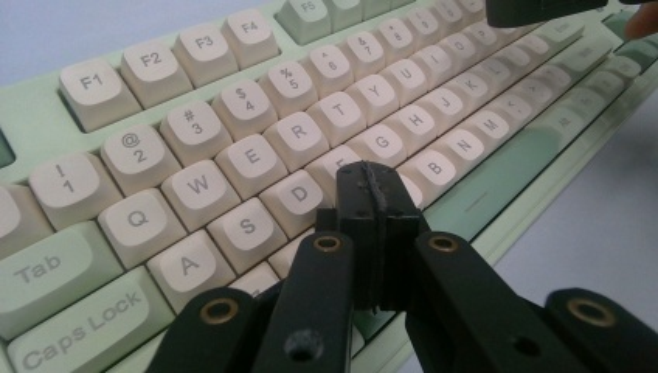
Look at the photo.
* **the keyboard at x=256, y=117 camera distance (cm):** 11
